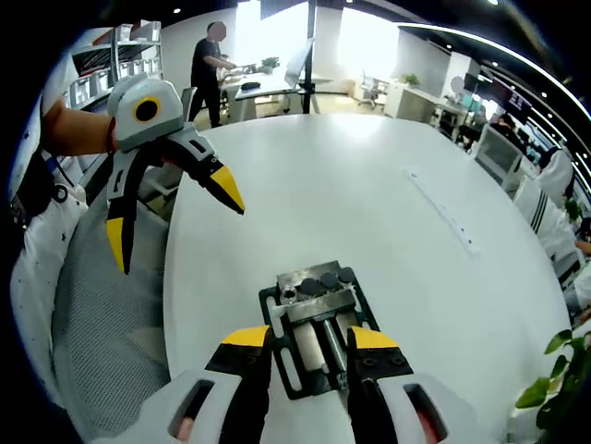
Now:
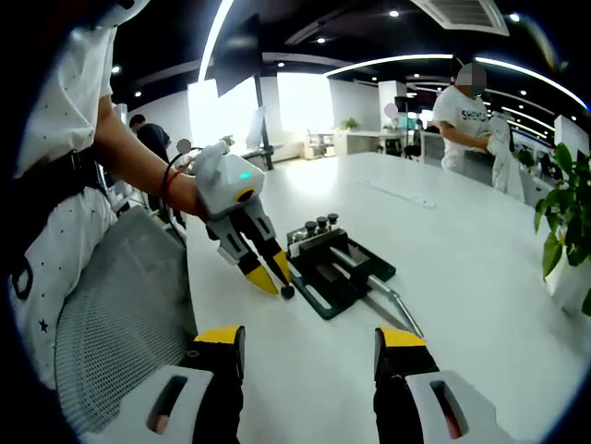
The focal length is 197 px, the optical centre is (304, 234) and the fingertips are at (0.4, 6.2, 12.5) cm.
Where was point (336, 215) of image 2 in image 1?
[351, 273]
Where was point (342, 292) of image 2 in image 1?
[315, 380]
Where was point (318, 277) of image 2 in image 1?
[297, 352]
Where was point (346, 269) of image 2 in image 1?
[328, 362]
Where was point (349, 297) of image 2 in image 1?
[320, 389]
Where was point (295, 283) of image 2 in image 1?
[273, 344]
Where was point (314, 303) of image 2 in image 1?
[284, 376]
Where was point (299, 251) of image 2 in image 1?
[282, 322]
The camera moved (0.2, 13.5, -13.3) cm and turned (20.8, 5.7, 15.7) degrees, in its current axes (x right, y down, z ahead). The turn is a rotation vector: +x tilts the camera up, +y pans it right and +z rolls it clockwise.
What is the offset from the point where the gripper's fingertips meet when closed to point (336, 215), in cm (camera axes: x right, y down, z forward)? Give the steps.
Match in image 1: (351, 273)
Lens distortion: small
Without the rotation = (351, 273) rotated by (-20.8, -5.7, -15.7) degrees = (356, 340)
Parallax in y = 340 - 215 = 125 px
Pixels from centre = 340 - 234 = 106 px
Depth = (focal length * move down - pixels from centre * move ahead) / parallax = (197 * 13.5 - 106 * (-13.3)) / 125 = (2659.5 - (-1409.8)) / 125 = 4069.3 / 125 = 32.6 cm
Right of the camera ~ 5.4 cm
Down from the camera ~ -3.3 cm
Offset = (right, down, depth) - fingertips = (5.4, -3.3, 32.6) - (0.4, 6.2, 12.5) = (5.0, -9.5, 20.1) cm
Is that point where the fingertips would close? no
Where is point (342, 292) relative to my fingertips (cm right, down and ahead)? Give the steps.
Match in image 1: (315, 380)
Lens distortion: too large to triangulate
Estimated depth ~ 23.5 cm
Right of the camera ~ 4.7 cm
Down from the camera ~ 7.2 cm
Offset = (right, down, depth) - fingertips = (4.7, 7.2, 23.5) - (0.4, 6.2, 12.5) = (4.3, 1.0, 11.0) cm
Is that point where the fingertips would close? no
